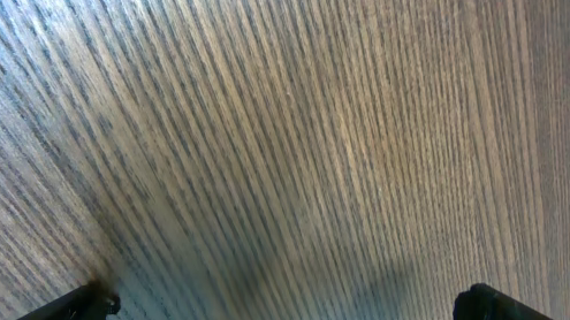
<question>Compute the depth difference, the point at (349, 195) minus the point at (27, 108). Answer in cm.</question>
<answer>about 3.0 cm</answer>
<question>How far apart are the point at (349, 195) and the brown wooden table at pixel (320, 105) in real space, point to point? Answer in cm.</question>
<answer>about 2.9 cm</answer>
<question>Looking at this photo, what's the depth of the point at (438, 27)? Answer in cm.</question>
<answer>about 10.1 cm</answer>
